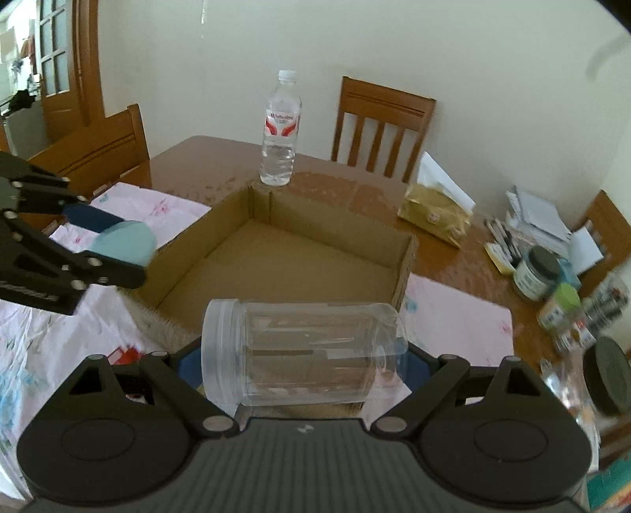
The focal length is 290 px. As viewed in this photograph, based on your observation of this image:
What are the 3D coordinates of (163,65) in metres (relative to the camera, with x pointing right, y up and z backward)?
(-0.784, 1.127, -1.181)

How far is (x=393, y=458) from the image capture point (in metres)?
0.045

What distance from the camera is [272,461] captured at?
45 millimetres

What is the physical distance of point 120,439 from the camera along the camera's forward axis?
4.3 centimetres

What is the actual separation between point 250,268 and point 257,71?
118.2 centimetres

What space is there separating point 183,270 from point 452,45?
1.205 metres

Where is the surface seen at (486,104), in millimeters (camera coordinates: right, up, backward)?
(727, 669, -876)

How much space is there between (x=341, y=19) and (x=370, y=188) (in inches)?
34.48

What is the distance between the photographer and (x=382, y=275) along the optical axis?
0.385 m

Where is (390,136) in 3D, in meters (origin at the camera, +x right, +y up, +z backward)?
(0.349, 0.554, -1.088)

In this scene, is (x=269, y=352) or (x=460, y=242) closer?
(x=269, y=352)

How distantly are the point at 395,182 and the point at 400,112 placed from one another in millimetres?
603

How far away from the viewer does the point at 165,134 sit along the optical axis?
148.9cm

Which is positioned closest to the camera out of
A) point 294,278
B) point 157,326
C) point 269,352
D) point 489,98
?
point 269,352

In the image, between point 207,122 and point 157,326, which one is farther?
point 207,122

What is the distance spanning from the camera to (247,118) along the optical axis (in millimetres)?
1285

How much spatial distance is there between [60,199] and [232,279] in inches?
8.93

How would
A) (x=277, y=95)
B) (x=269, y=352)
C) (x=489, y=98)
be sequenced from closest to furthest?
(x=269, y=352) → (x=277, y=95) → (x=489, y=98)

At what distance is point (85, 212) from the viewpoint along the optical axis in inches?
6.60

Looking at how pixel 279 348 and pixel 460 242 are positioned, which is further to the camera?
pixel 460 242

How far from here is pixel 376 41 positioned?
872 millimetres

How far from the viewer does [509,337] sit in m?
0.342

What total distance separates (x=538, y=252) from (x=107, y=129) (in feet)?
2.955
